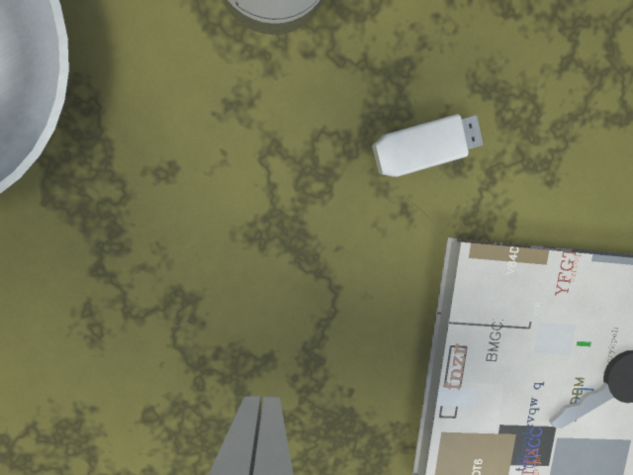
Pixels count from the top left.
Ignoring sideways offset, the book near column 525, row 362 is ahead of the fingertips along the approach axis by 80 mm.
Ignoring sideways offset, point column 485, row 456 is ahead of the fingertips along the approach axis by 63 mm.
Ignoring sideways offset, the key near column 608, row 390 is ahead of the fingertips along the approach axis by 76 mm.
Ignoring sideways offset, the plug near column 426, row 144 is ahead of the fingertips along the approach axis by 112 mm.
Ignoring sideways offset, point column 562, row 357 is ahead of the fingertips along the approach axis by 82 mm.
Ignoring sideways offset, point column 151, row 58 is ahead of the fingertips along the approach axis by 121 mm.
